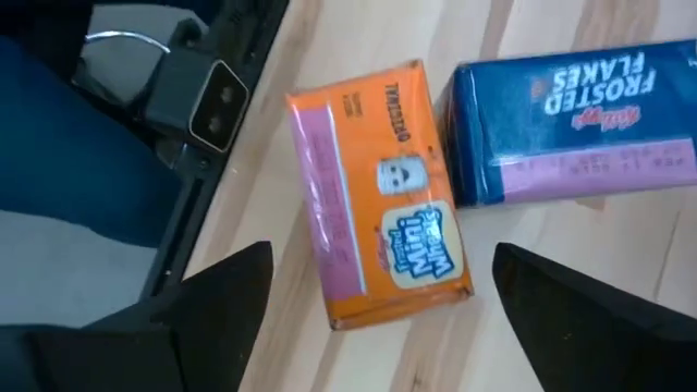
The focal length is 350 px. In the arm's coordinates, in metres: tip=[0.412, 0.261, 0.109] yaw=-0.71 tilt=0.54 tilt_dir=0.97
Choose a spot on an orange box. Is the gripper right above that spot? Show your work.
Orange box: at (380, 250)
Where the gripper would land: (384, 257)
Offset right in the image ~ -0.001 m
Offset up in the image ~ 0.002 m
Image right, in the arm's axes = (cos(yaw), sin(yaw)) = (cos(-0.71), sin(-0.71)) = (0.758, -0.652)
Image up, in the arm's axes = (-sin(yaw), cos(yaw)) = (0.652, 0.758)
Move = offset right * image right + offset up * image up = -0.001 * (0.758, -0.652) + 0.002 * (0.652, 0.758) = (0.001, 0.002) m
Target = tip + move = (0.412, 0.261) + (0.001, 0.002) = (0.413, 0.263) m
Length of the move = sqrt(0.001**2 + 0.002**2) = 0.002 m
Lined up (within 0.02 m)? 0.002 < 0.02, so yes
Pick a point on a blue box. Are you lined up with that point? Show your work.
Blue box: at (576, 120)
Where the gripper would land: (384, 257)
Offset right in the image ~ 0.054 m
Offset up in the image ~ 0.037 m
Image right, in the arm's axes = (cos(yaw), sin(yaw)) = (cos(-0.71), sin(-0.71)) = (0.758, -0.652)
Image up, in the arm's axes = (-sin(yaw), cos(yaw)) = (0.652, 0.758)
Move = offset right * image right + offset up * image up = 0.054 * (0.758, -0.652) + 0.037 * (0.652, 0.758) = (0.065, -0.007) m
Target = tip + move = (0.412, 0.261) + (0.065, -0.007) = (0.477, 0.254) m
Length of the move = sqrt(0.065**2 + (-0.007)**2) = 0.065 m
Lined up (within 0.02 m)? 0.065 >= 0.02, so no
